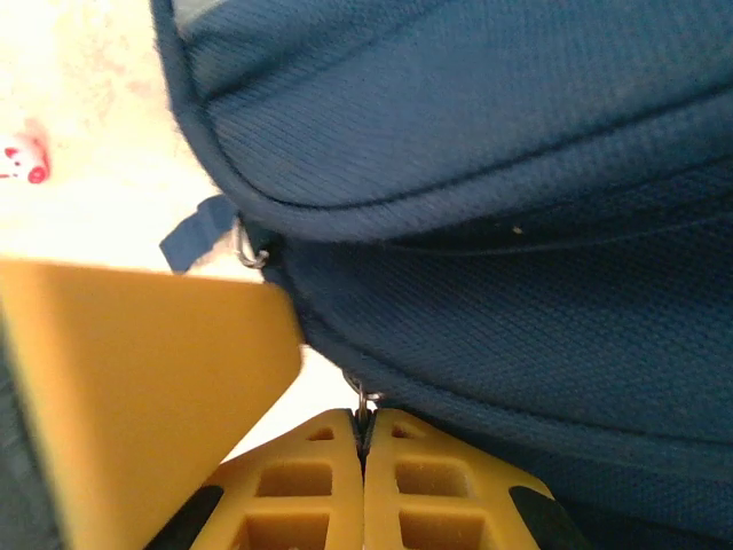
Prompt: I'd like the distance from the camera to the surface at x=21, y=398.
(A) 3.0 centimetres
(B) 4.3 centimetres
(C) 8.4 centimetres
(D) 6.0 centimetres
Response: (B)

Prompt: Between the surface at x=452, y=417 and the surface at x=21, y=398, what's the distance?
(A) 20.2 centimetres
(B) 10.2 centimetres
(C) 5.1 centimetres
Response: (C)

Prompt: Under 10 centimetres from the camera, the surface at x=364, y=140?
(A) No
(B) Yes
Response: (B)

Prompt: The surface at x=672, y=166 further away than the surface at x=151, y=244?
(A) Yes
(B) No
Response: (B)

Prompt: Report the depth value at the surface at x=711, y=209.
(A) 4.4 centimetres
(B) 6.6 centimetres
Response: (B)

